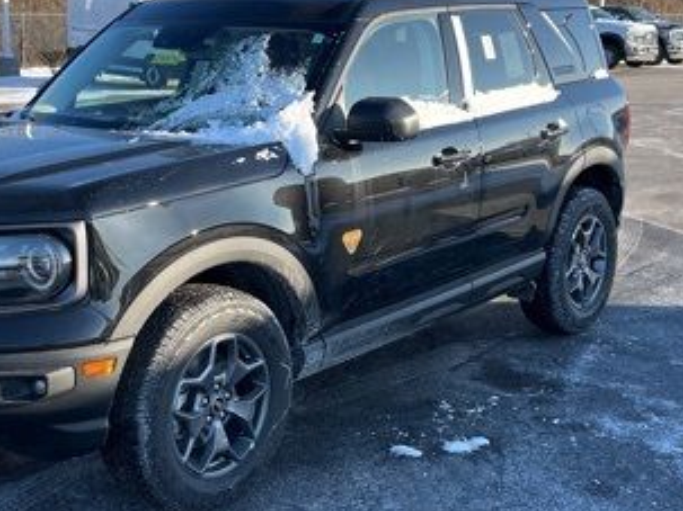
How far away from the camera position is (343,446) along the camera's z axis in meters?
4.40

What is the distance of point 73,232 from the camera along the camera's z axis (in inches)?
125

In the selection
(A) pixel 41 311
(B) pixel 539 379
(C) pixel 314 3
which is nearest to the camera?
(A) pixel 41 311

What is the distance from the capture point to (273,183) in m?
3.82

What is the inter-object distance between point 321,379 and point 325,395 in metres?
0.22

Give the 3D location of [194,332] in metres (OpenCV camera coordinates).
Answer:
(-0.51, 0.26, 3.53)

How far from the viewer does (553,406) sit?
496 cm

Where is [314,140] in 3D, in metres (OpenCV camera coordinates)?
(-0.11, -0.45, 3.99)

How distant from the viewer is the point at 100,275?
3.25m

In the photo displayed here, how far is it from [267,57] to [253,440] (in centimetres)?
162

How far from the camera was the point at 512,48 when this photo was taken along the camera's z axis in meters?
5.39

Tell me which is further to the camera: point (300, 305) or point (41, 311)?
point (300, 305)

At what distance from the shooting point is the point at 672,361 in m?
5.72

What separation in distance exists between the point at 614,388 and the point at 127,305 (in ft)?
9.28

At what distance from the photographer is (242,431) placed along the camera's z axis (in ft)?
12.7

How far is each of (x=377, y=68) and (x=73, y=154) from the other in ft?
4.63

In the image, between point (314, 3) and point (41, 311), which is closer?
point (41, 311)

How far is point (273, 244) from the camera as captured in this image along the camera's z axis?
3821mm

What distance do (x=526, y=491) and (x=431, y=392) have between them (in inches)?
41.3

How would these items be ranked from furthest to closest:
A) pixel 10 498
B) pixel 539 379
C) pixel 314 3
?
pixel 539 379 > pixel 314 3 > pixel 10 498

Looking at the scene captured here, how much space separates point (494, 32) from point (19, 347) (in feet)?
10.1

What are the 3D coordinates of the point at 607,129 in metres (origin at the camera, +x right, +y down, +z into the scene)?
(1.52, -0.73, 6.12)
